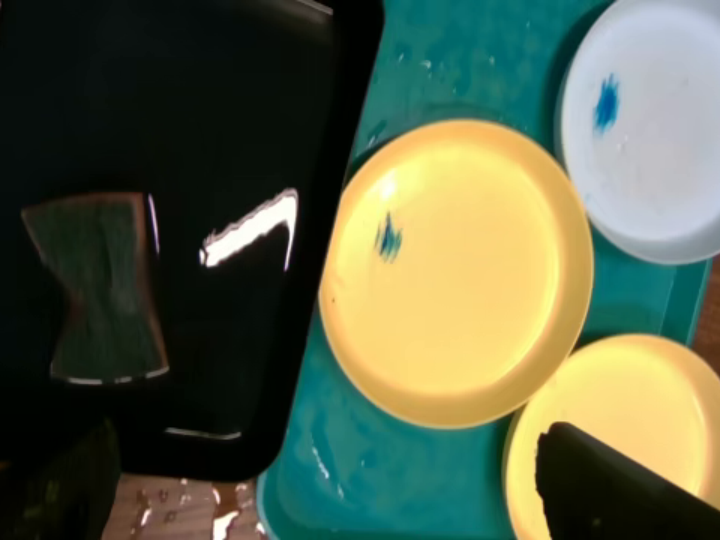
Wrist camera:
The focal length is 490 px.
Q: Which way should the dark sponge slide to reach the farther side edge of the photo, left or right?
A: right
Q: If the dark sponge switched sides relative to the gripper, would it end up on the camera's left?
A: no
